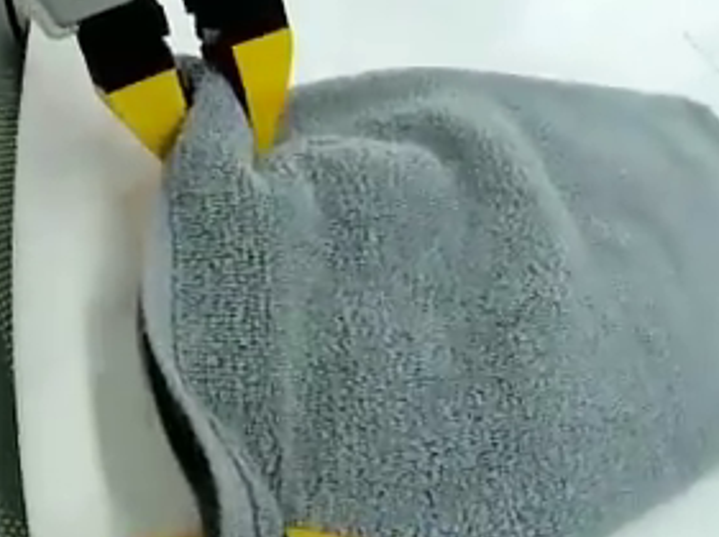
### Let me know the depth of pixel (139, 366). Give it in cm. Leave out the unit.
13.6

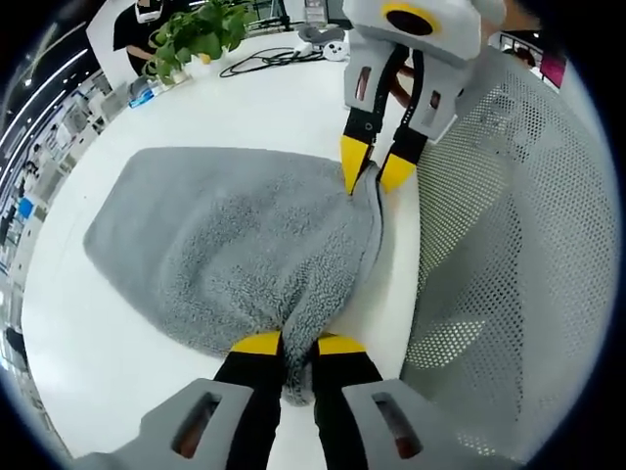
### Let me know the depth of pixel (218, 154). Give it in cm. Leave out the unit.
20.0

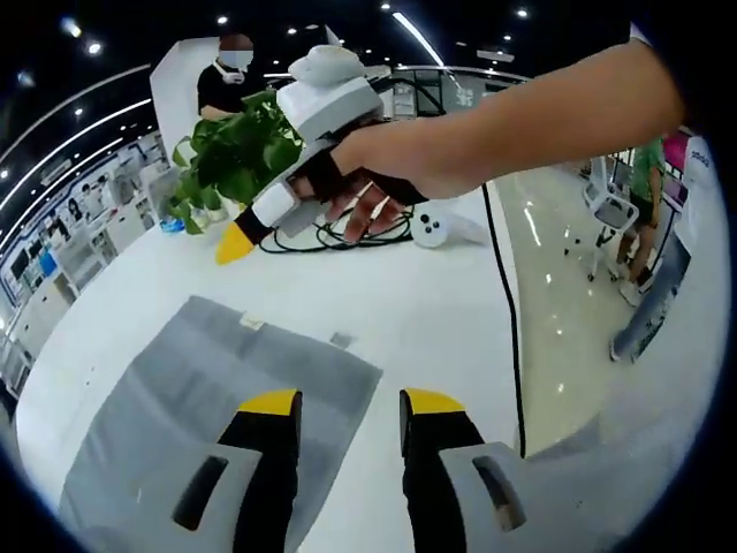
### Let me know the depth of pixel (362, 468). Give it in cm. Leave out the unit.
16.0

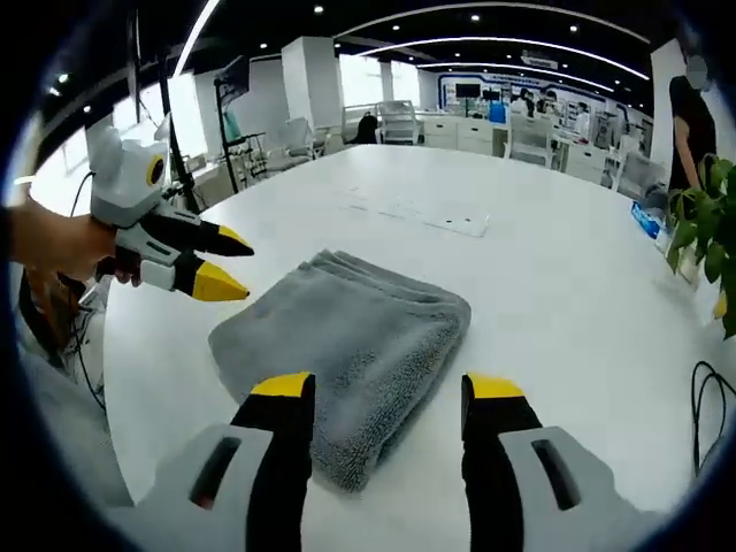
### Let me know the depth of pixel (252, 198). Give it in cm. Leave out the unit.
61.6

